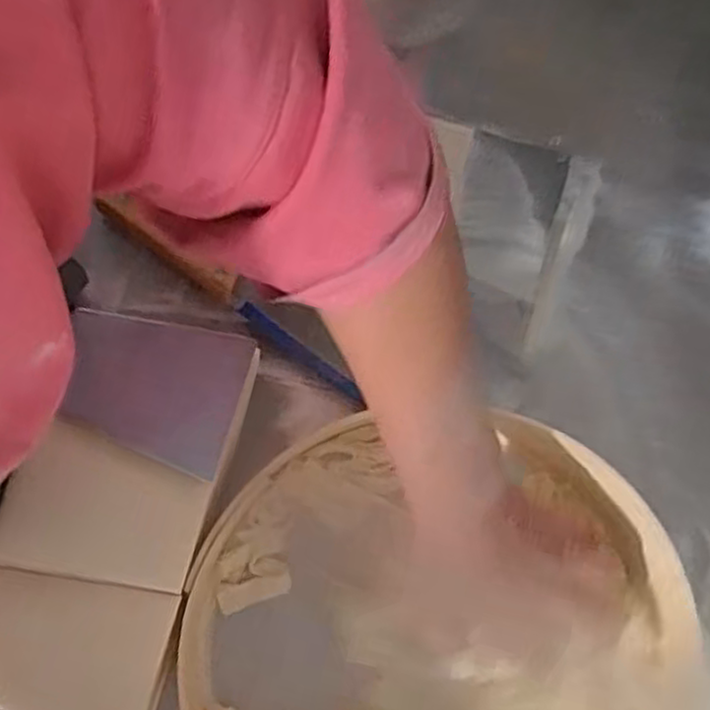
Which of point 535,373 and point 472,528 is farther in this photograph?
point 535,373

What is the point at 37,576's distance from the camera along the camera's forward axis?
38.7 centimetres

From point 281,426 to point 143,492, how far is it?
0.440 ft

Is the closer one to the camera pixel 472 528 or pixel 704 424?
pixel 472 528

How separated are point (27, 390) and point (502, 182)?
42.1 cm

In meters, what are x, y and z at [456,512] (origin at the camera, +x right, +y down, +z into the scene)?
(0.053, 0.084, 0.395)

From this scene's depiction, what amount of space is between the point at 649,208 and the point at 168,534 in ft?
1.46

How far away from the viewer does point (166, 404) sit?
40.9 centimetres

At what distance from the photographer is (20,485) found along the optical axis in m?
0.39

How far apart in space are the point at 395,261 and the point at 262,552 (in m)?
0.24

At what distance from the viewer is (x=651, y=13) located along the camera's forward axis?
65.3 cm

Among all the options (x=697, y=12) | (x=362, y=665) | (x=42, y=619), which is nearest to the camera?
(x=42, y=619)

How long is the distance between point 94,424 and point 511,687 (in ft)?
0.99

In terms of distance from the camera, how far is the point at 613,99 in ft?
2.04

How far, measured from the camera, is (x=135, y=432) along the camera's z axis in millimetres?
404

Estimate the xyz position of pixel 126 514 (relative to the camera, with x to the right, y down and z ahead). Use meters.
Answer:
(-0.128, 0.089, 0.402)

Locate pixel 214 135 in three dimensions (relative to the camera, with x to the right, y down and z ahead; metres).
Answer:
(-0.044, -0.067, 0.233)

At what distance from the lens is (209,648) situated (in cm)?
46.0

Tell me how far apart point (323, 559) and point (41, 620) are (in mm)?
177

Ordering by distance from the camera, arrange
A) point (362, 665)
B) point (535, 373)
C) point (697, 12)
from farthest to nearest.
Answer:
point (697, 12)
point (535, 373)
point (362, 665)

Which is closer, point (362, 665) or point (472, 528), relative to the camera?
point (472, 528)

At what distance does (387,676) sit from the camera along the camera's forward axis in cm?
46.3

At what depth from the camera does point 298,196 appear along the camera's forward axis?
293 mm
